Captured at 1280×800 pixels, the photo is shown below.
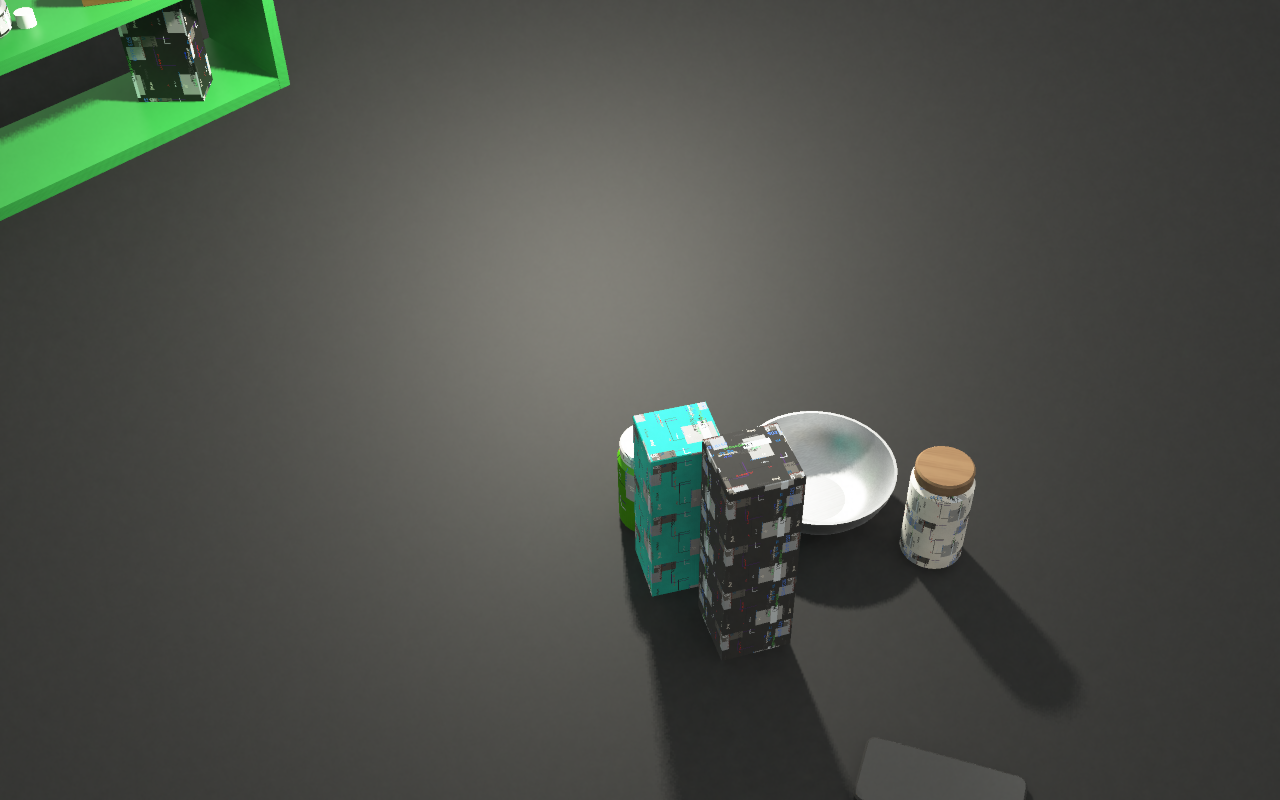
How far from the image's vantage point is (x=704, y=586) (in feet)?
4.509

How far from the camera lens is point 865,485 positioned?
151.9 cm

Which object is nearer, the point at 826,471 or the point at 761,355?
the point at 826,471

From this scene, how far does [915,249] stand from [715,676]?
714mm

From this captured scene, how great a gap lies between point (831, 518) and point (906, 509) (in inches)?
3.80

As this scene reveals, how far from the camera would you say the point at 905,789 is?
1259mm

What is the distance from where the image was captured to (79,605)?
143.0cm

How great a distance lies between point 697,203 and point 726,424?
1.384 feet

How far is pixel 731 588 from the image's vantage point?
1.299 meters

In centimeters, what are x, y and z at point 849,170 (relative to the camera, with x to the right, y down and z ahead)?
(28.6, -31.3, 196.5)

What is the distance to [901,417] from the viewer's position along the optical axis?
1.611 m

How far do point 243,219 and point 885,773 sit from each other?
3.691ft

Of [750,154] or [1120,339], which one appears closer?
[1120,339]

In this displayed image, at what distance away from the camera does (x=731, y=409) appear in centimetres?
162.4

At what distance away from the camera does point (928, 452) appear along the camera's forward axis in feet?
4.592

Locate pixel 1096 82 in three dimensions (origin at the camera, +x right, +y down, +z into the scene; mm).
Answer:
(674, -468, 2123)

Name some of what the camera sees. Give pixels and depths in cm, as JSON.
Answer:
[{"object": "bowl", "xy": [839, 469], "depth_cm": 154.3}]

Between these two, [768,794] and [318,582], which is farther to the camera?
[318,582]
